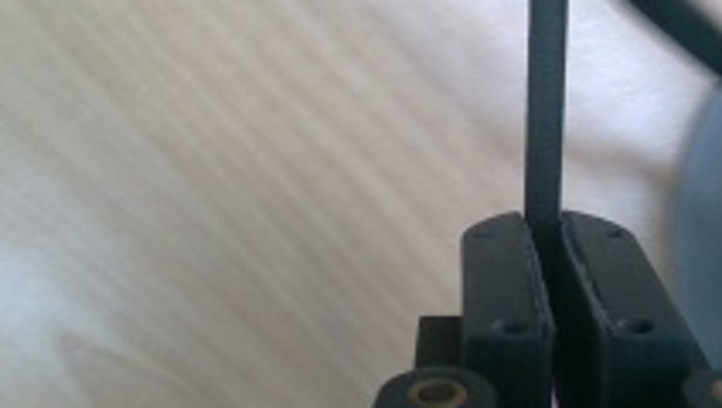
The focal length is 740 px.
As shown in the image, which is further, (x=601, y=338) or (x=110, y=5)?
(x=110, y=5)

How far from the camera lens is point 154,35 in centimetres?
21.1

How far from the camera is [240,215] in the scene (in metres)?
0.21

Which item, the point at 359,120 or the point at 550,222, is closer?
the point at 550,222

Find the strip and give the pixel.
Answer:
(550, 15)

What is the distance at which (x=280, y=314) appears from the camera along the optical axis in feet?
0.67

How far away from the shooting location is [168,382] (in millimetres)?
208

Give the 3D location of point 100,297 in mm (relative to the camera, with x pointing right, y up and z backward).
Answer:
(-69, -26, -211)

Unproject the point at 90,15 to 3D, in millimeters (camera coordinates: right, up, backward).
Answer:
(-71, 51, -214)

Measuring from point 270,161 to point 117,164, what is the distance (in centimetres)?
4.1

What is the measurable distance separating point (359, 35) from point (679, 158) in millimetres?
93

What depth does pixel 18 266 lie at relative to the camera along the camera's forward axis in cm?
21.5

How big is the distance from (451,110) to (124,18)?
3.60 inches

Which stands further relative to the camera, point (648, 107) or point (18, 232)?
point (18, 232)

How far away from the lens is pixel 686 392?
0.07m

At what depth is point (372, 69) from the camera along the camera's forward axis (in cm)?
20.3

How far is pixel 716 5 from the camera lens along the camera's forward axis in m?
0.19
